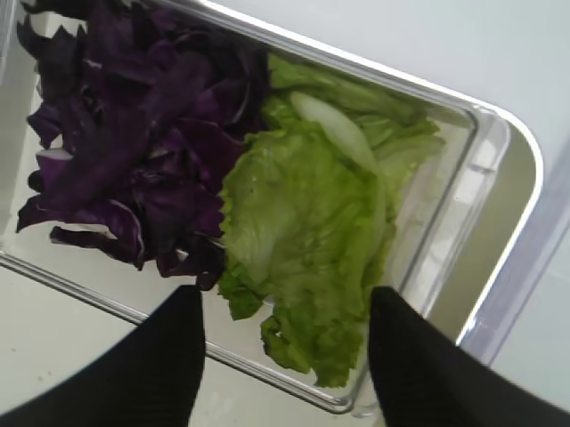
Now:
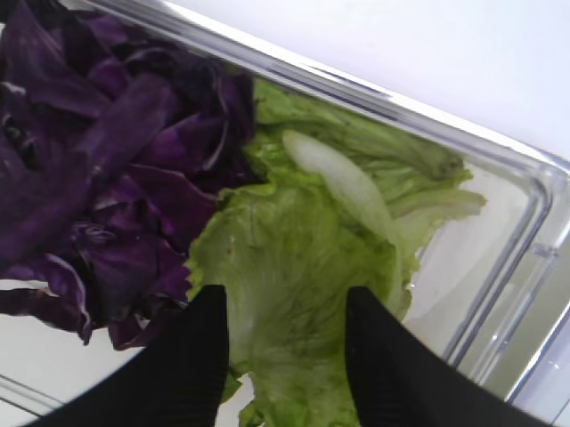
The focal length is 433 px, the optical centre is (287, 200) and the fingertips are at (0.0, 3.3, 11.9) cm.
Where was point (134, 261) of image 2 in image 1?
[177, 203]
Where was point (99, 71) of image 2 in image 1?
[156, 49]
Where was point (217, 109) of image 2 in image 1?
[242, 74]
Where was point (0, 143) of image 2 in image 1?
[78, 107]
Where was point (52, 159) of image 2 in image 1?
[119, 118]
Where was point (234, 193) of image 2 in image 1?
[255, 137]
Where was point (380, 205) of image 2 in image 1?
[366, 147]
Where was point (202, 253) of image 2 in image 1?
[232, 188]
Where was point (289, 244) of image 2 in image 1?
[297, 180]
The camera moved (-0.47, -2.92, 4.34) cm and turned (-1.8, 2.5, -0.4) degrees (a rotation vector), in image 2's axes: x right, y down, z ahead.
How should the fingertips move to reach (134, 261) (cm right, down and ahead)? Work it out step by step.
Same point in image 1: (177, 203)
Lens distortion: small
With the camera's turn undone = (177, 203) rotated by (1.8, -2.5, 0.4) degrees = (157, 189)
Disparity in y = 189 - 261 = -72 px
Pixels from centre = 189 - 200 = -11 px
Depth = (focal length * move down - pixels from centre * move ahead) / disparity = (433 * (-2.92) - (-11) * 4.34) / (-72) = (-1264.36 - (-47.74)) / (-72) = -1216.62 / (-72) = 16.9 cm
Right of the camera = (x - centre x) * depth / focal length = (134 - 287) * 16.9 / 433 = -6.0 cm
Down from the camera = (y - centre y) * depth / focal length = (261 - 200) * 16.9 / 433 = 2.4 cm
Offset = (right, down, depth) - fingertips = (-6.0, 2.4, 16.9) - (0.0, 3.3, 11.9) = (-6.0, -0.9, 5.0) cm
Would closing now pinch that exact spot? no
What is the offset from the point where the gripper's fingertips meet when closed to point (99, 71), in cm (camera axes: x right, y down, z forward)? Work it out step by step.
Same point in image 1: (156, 49)
Lens distortion: small
With the camera's turn undone = (156, 49) rotated by (1.8, -2.5, 0.4) degrees = (135, 30)
Disparity in y = 30 - 71 = -41 px
Pixels from centre = 30 - 200 = -170 px
Depth = (focal length * move down - pixels from centre * move ahead) / disparity = (433 * (-2.92) - (-170) * 4.34) / (-41) = (-1264.36 - (-737.8)) / (-41) = -526.56 / (-41) = 12.8 cm
Right of the camera = (x - centre x) * depth / focal length = (99 - 287) * 12.8 / 433 = -5.6 cm
Down from the camera = (y - centre y) * depth / focal length = (71 - 200) * 12.8 / 433 = -3.8 cm
Offset = (right, down, depth) - fingertips = (-5.6, -3.8, 12.8) - (0.0, 3.3, 11.9) = (-5.6, -7.1, 0.9) cm
Would closing now pinch that exact spot? no
